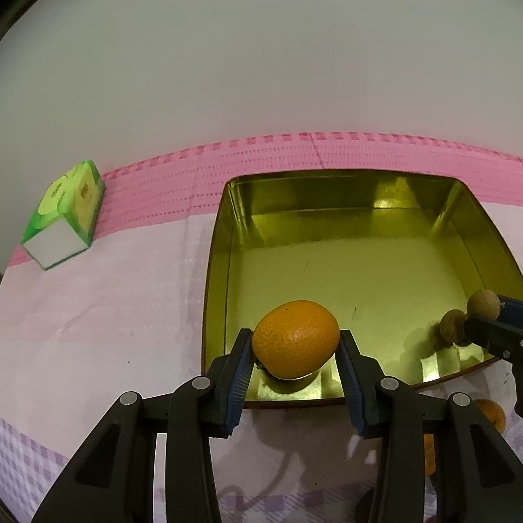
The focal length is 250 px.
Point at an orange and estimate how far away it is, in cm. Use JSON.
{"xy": [298, 335], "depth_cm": 10.0}
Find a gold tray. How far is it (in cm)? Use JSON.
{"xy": [390, 251], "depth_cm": 21.5}
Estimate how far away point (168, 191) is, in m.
0.27
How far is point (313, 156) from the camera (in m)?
0.30
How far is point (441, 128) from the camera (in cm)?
33.1
